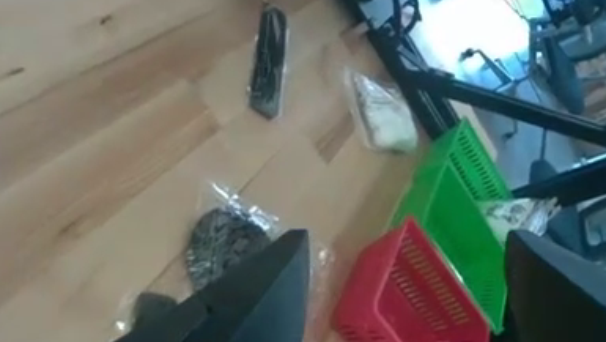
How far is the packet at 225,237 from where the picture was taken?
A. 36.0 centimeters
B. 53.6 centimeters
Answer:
A.
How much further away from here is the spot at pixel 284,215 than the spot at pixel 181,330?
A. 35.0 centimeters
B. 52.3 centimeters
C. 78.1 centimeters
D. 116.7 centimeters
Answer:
A.
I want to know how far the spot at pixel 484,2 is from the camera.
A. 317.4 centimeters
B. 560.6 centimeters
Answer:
A.
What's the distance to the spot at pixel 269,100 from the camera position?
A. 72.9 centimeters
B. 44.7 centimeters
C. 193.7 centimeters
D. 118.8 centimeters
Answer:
B.
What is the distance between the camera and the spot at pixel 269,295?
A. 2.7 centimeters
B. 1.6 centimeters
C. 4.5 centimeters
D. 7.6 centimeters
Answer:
D.
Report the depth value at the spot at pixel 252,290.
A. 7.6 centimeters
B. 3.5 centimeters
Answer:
A.
